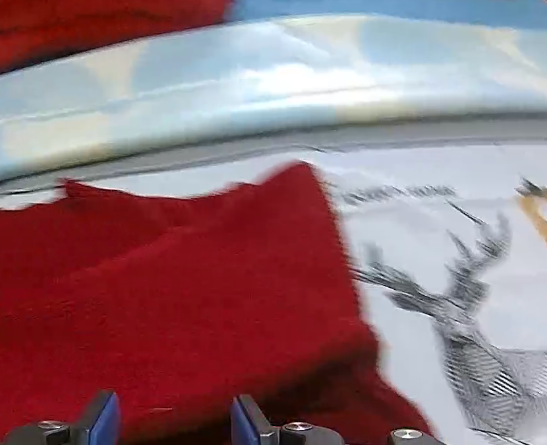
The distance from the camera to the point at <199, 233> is 32.8 cm.
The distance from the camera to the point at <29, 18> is 57.3 cm.
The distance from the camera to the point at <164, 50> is 60.5 cm.
